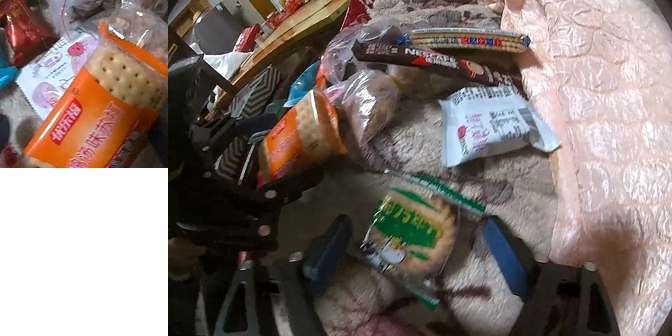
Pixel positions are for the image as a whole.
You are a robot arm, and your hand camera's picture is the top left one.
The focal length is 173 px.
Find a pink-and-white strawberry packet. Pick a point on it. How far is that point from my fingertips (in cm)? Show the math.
Where the fingertips would meet: pixel (78, 113), depth ≈ 13.1 cm
Pink-and-white strawberry packet: pixel (52, 71), depth ≈ 12.7 cm
Forward = object depth - fingertip depth = 12.7 - 13.1 = -0.4 cm
Right of the fingertips ≈ -1.9 cm
Down from the fingertips ≈ -3.2 cm
Straight-line distance = √(forward² + right² + down²) = √((-0.4)² + (-1.9)² + (-3.2)²) = 3.7 cm
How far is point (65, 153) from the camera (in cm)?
8.7
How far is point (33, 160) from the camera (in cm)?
8.5
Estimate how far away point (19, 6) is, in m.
0.15
